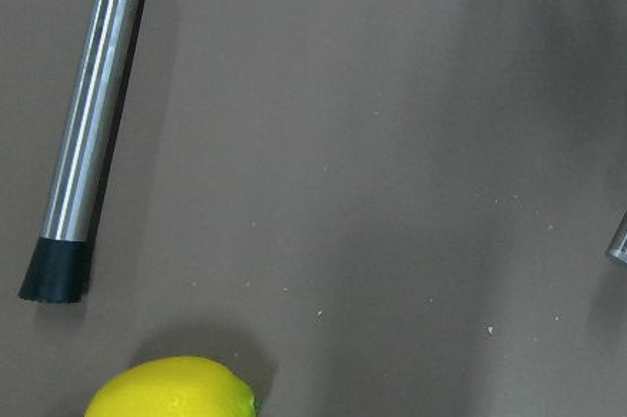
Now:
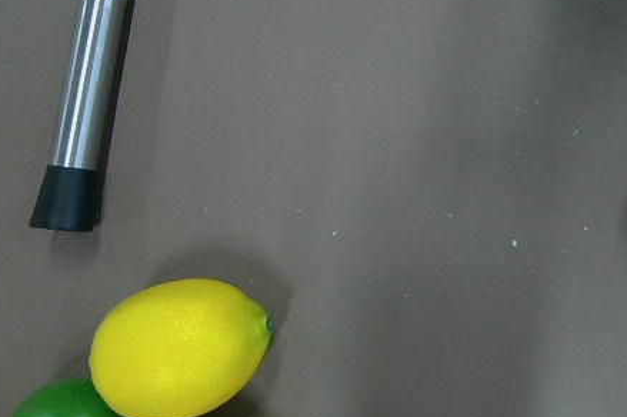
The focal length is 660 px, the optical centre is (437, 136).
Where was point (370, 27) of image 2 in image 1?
[361, 115]
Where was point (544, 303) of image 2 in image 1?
[516, 388]
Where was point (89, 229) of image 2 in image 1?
[77, 299]
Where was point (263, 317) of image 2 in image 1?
[251, 397]
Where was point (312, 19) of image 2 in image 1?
[304, 103]
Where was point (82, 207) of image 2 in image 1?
[71, 280]
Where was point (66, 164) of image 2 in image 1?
[57, 237]
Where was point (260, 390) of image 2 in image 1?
out of view
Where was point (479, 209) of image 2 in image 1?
[458, 295]
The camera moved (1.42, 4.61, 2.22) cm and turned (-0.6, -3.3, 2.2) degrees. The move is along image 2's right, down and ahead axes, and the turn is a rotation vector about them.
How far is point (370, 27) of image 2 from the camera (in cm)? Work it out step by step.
In image 1: (361, 115)
Lens distortion: small
Corrected for the turn = (361, 115) rotated by (0.6, 3.3, -2.2) degrees = (398, 110)
Disparity in y = 110 − 27 = 83 px
Pixels from centre = 110 − 136 = -26 px
Depth = (focal length × move down − pixels from centre × move ahead) / disparity = (660 × 4.61 − (-26) × 2.22) / 83 = (3042.6 − (-57.72)) / 83 = 3100.32 / 83 = 37.4 cm
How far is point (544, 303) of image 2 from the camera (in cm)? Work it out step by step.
In image 1: (516, 388)
Lens distortion: small
Corrected for the turn = (516, 388) rotated by (0.6, 3.3, -2.2) degrees = (564, 378)
Disparity in y = 378 − 303 = 75 px
Pixels from centre = 378 − 136 = 242 px
Depth = (focal length × move down − pixels from centre × move ahead) / disparity = (660 × 4.61 − 242 × 2.22) / 75 = (3042.6 − 537.24) / 75 = 2505.36 / 75 = 33.4 cm
